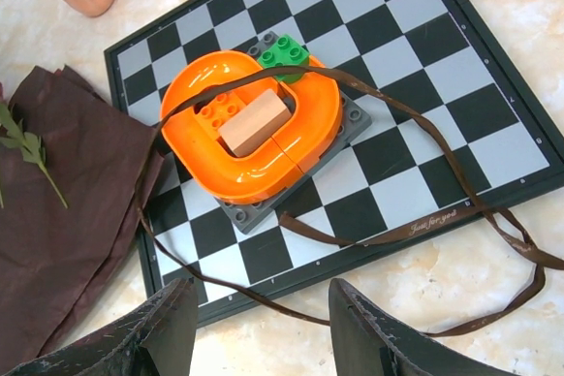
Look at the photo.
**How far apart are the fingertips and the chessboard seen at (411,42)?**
Approx. 0.262 metres

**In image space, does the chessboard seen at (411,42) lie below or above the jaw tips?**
Above

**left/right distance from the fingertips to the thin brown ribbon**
0.099 metres to the right

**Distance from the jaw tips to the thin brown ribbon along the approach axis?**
Approx. 0.092 metres

